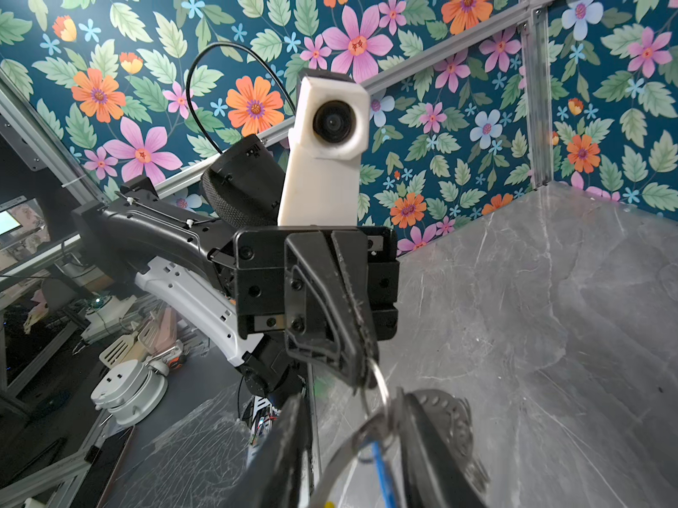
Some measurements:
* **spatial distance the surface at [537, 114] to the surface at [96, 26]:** 37.7 inches
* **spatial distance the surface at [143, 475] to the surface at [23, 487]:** 13.1 inches
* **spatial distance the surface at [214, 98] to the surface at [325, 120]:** 22.7 inches
